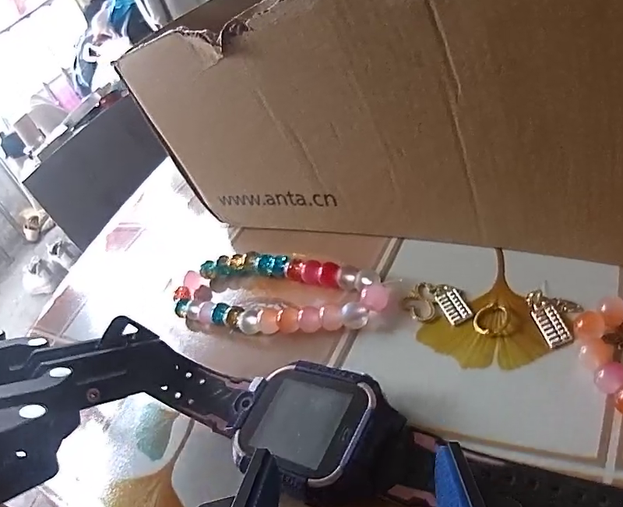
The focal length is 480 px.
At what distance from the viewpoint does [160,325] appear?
24.0cm

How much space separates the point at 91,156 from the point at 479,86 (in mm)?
1532

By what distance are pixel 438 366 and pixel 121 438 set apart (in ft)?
0.46

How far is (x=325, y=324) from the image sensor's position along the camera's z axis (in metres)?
0.19

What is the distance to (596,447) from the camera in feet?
0.36

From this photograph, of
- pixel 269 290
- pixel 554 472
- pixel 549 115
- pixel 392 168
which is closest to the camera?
pixel 554 472

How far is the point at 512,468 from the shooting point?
0.11 meters

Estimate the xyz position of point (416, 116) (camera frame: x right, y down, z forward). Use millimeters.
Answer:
(34, -48, 157)

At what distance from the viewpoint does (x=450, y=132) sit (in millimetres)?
154

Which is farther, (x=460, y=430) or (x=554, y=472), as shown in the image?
(x=460, y=430)

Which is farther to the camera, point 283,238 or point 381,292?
point 283,238

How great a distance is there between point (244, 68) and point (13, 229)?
276.5 centimetres

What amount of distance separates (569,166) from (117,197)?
1583 mm

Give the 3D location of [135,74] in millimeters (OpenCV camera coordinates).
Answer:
(-85, -90, 212)

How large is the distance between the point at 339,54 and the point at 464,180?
0.207 feet

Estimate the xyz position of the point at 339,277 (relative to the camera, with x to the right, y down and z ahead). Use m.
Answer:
(0.011, 0.010, 0.199)

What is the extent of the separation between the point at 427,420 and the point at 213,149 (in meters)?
0.16

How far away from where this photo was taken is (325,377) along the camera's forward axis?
0.15 meters

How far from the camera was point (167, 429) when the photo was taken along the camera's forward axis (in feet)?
0.60

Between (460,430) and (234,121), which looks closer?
(460,430)

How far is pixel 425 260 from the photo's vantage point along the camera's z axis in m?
0.19

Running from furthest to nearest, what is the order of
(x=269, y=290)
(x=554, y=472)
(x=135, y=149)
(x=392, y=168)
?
(x=135, y=149) → (x=269, y=290) → (x=392, y=168) → (x=554, y=472)

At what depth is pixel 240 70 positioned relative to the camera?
0.596 ft
